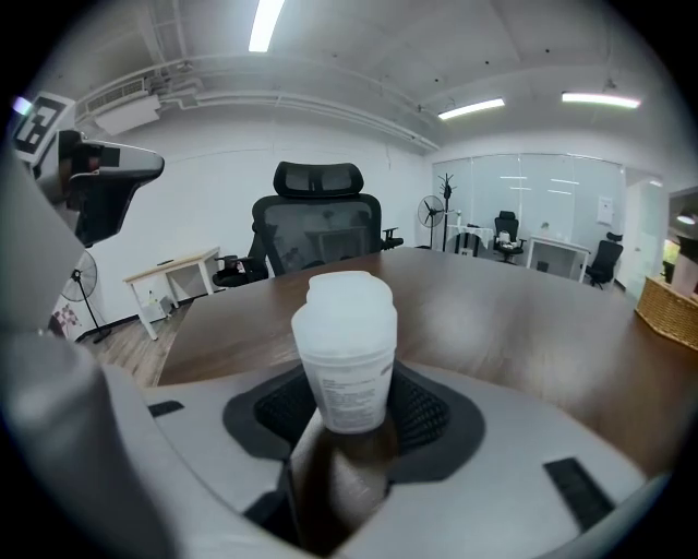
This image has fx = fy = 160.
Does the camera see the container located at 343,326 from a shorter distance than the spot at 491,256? Yep
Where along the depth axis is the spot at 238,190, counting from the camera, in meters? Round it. 1.91 meters
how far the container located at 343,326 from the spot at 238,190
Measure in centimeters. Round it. 280 centimeters
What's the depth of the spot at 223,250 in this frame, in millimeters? 2036 millimeters
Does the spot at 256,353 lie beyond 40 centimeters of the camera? Nope
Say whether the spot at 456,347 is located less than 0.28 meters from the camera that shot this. Yep
